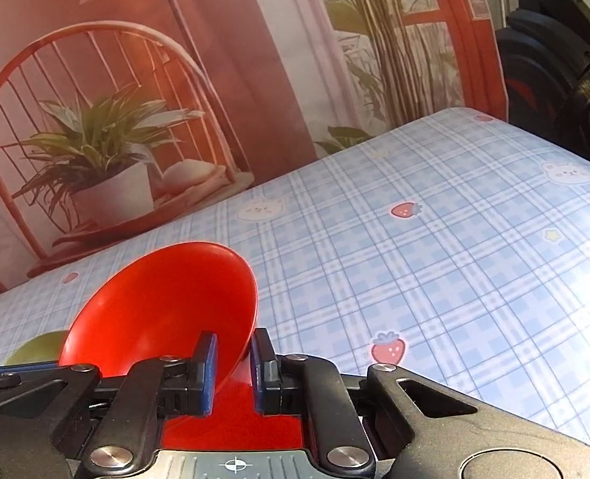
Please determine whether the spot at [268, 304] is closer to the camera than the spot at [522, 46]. yes
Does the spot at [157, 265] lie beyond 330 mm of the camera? no
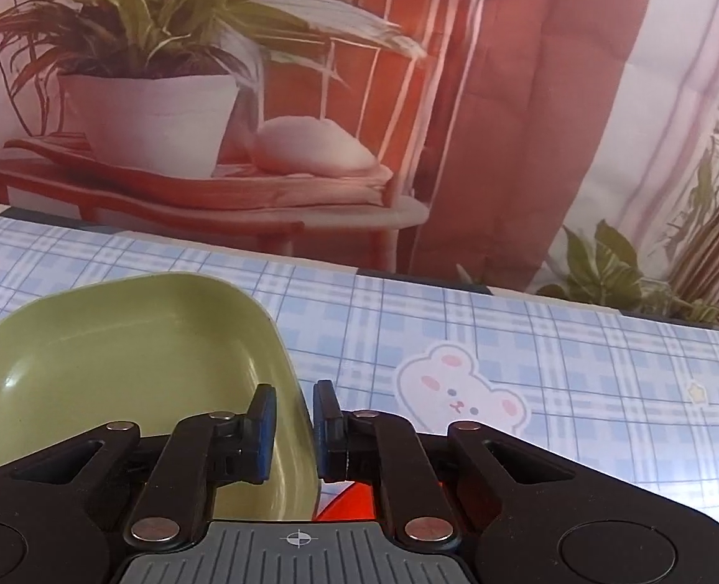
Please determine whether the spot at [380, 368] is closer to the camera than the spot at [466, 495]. no
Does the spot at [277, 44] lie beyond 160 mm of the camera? yes
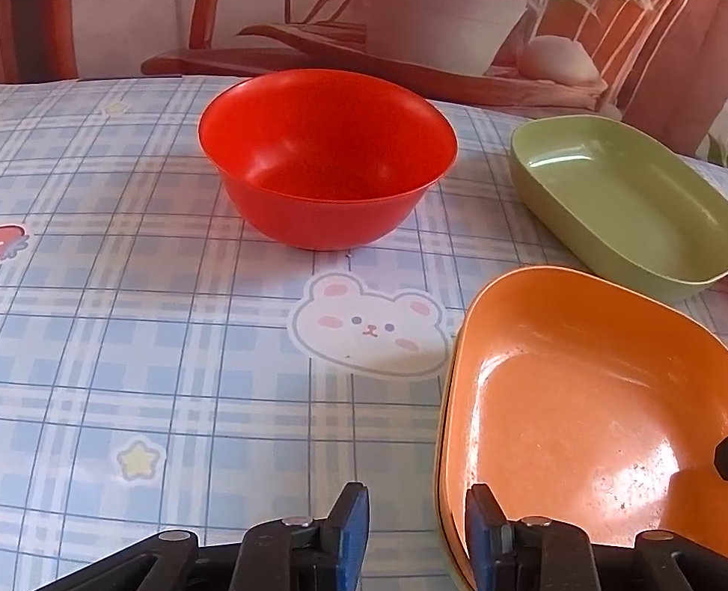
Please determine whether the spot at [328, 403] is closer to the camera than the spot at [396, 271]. yes
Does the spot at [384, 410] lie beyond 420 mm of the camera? no
